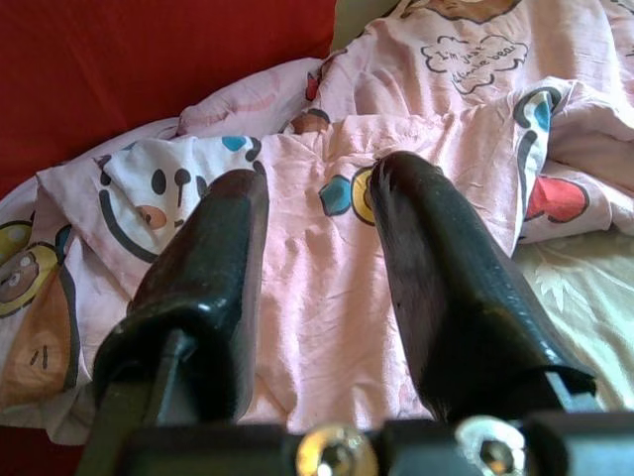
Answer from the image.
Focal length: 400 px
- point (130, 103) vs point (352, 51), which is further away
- Point (352, 51)
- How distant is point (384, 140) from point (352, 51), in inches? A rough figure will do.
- 9 in
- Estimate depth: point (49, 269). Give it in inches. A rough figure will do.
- 14 in
